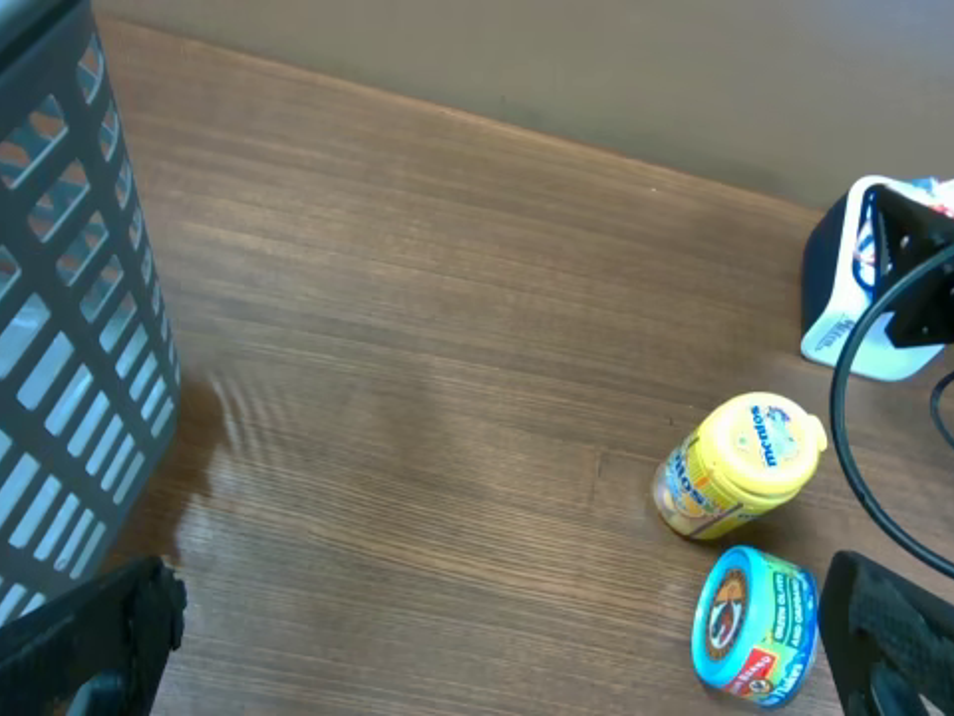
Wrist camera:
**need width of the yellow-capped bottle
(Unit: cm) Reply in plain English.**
Approximately 5.5 cm.

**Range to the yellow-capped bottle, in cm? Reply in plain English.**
32.2 cm.

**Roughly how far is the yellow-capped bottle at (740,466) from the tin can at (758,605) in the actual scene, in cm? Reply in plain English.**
About 6.6 cm, straight-line.

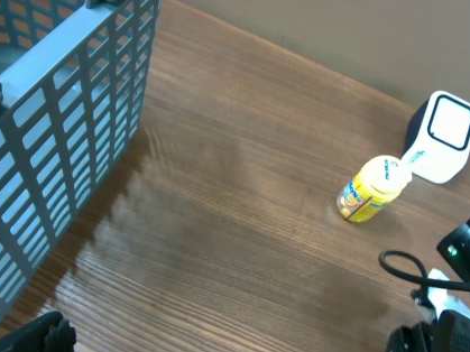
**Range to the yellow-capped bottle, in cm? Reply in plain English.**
44.6 cm.

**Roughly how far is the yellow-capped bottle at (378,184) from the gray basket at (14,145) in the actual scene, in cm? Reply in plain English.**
About 37.6 cm, straight-line.

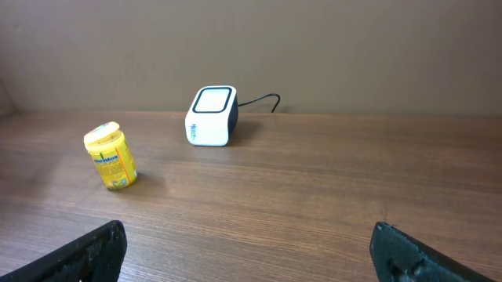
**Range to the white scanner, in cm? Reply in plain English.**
50.5 cm.

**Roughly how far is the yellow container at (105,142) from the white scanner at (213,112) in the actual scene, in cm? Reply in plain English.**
About 20.0 cm, straight-line.

